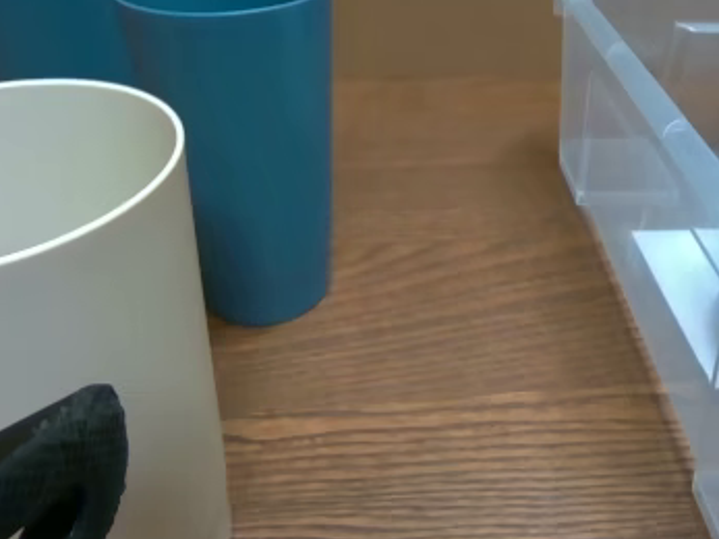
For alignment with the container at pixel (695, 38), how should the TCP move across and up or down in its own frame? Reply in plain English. It's 6.3 inches right and 1.6 inches down.
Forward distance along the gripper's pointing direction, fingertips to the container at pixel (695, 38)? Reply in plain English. Approx. 15.2 inches.
